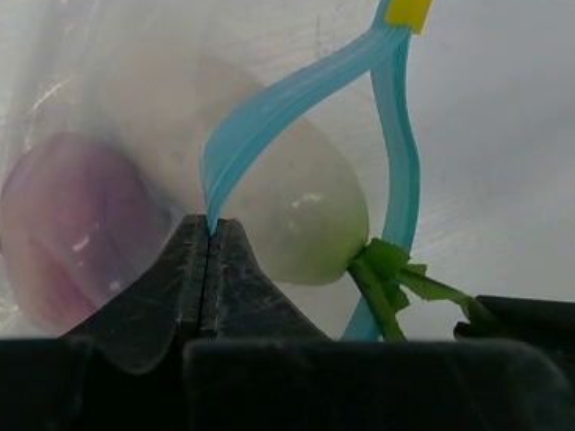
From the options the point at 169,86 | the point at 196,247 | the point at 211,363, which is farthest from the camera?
the point at 169,86

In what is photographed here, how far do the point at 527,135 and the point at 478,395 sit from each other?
32.0 centimetres

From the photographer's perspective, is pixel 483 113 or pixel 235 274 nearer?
pixel 235 274

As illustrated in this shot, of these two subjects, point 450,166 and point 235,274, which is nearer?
point 235,274

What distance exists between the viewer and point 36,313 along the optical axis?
252 mm

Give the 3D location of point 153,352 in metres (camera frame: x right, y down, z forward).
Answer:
(-0.016, 0.016, 0.072)

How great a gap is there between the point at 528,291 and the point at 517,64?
0.393 ft

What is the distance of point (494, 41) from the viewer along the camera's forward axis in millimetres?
316

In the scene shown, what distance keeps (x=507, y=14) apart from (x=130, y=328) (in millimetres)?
295

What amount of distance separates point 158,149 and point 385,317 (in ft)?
0.394

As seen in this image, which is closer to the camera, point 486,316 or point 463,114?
point 486,316

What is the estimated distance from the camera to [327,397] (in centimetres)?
3.4

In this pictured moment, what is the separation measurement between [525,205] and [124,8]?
227 millimetres

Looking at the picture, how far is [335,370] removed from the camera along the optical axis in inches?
1.35

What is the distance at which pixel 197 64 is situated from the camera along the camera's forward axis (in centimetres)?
27.6

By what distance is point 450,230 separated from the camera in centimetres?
32.2

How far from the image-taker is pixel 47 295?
0.249 meters

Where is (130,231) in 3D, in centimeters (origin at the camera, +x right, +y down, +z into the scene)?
(-6.6, 0.7, 25.5)

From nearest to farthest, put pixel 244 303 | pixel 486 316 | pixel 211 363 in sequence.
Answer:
pixel 211 363
pixel 244 303
pixel 486 316

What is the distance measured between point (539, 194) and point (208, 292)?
279 millimetres

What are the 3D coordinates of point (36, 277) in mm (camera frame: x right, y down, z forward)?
(-103, 25, 246)

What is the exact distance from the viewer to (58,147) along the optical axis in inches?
10.00

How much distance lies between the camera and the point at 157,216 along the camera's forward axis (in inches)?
10.27
